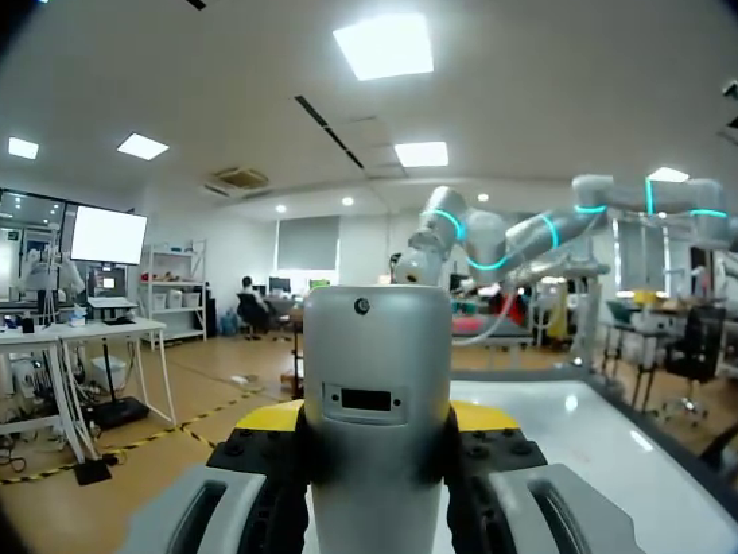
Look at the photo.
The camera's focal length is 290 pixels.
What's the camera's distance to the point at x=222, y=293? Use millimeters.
about 4907 millimeters

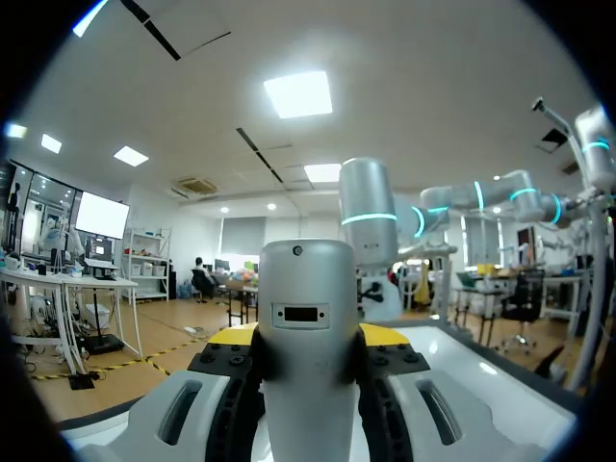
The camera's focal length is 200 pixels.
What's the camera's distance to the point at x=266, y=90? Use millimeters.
about 1629 millimeters

